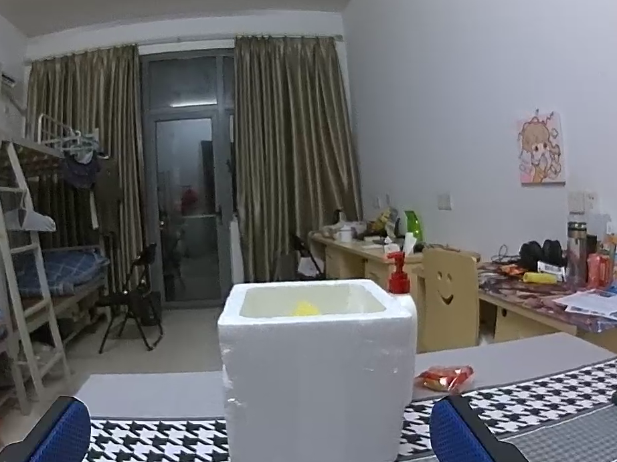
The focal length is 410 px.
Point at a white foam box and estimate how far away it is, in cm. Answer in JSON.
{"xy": [316, 393], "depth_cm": 35.6}
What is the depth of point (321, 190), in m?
3.92
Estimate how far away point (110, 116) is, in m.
3.62
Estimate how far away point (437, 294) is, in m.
1.39
